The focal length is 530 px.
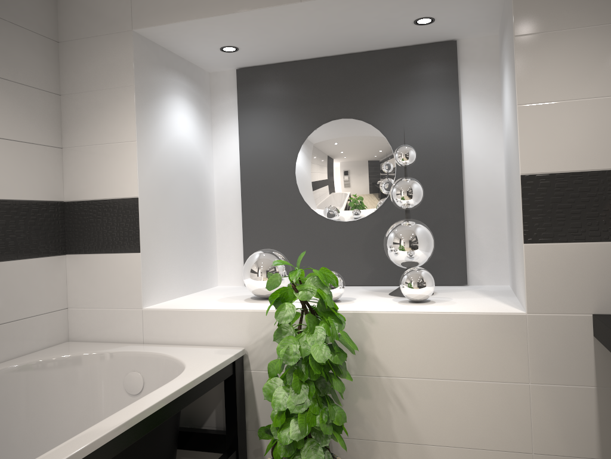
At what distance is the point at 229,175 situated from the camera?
11.3 feet

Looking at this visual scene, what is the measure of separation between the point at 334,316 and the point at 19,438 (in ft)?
4.80

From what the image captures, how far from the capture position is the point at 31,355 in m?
2.48

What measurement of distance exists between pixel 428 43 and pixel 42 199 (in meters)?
2.26

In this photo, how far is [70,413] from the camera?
2431 mm

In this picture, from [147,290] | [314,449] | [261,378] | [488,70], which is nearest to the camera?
[314,449]

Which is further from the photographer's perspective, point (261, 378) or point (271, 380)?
point (261, 378)

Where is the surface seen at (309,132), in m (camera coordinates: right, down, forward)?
(0.03, -0.48, 3.25)

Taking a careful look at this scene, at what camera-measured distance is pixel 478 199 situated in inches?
118

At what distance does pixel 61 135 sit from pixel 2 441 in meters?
1.47

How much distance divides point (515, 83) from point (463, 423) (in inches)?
55.7

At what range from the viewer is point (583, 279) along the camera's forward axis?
2068 mm

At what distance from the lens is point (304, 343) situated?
2042 mm

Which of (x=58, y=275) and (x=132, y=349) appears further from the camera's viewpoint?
(x=58, y=275)

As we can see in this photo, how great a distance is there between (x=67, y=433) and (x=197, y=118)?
1858 mm

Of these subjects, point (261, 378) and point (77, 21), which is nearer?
point (261, 378)

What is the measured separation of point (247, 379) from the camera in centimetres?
248

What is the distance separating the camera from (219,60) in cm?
321

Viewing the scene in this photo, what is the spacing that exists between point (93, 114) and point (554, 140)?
2.18m

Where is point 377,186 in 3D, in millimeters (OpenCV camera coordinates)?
(425, -148, 3099)

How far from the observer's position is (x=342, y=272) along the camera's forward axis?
319cm

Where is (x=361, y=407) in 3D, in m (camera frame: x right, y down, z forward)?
(0.24, 0.86, 2.32)

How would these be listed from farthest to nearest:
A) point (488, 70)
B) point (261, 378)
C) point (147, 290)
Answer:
point (488, 70)
point (147, 290)
point (261, 378)
